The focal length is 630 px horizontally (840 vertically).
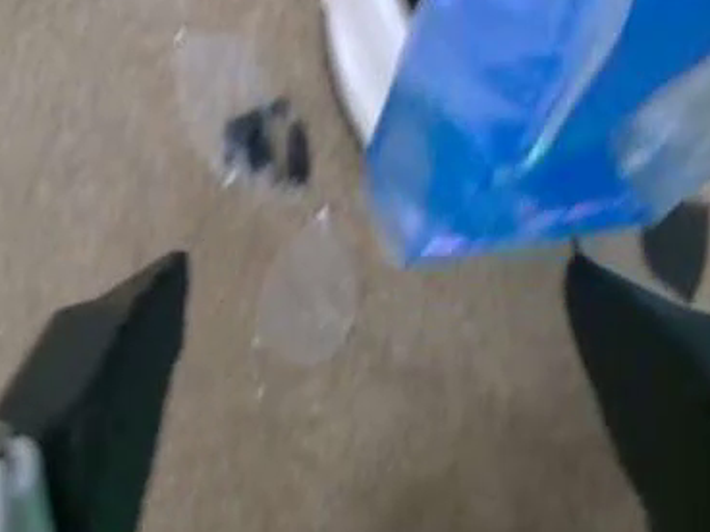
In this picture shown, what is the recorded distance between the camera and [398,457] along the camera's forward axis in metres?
0.458

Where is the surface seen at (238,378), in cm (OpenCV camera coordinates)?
(-8.2, 6.0, 43.6)

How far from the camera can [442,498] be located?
0.463 metres

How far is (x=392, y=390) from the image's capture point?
0.463m

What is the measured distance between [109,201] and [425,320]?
23.8 centimetres

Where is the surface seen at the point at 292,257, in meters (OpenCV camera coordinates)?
(-0.046, -0.004, 0.459)

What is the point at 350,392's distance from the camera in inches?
17.90

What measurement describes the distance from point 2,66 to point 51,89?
34 mm

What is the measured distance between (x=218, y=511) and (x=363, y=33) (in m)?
0.254

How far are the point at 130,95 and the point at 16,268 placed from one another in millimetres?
119

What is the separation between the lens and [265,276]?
1.480 feet

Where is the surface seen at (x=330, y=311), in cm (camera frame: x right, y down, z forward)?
(-1.8, 2.5, 45.9)

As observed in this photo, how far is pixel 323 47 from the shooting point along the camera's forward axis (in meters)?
0.481

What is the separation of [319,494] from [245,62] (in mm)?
242

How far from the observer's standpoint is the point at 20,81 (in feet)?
1.388

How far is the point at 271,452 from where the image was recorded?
0.435m

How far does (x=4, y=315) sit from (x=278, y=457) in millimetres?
198

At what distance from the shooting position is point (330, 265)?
464mm
